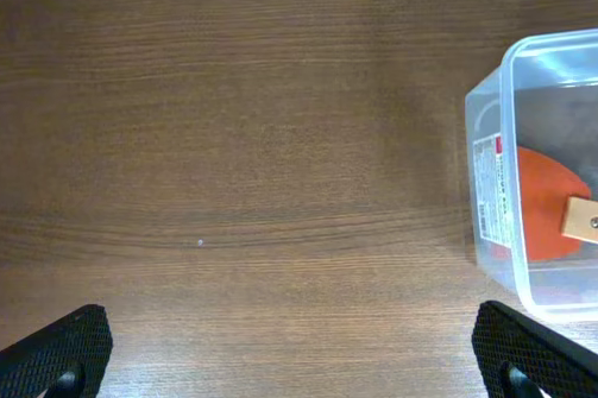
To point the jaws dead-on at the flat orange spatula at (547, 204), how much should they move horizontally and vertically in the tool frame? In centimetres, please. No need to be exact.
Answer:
22 cm right / 9 cm down.
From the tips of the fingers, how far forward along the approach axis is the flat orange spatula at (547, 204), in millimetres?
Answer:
About 220 mm.
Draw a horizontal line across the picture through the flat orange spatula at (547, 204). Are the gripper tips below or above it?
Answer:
Below.
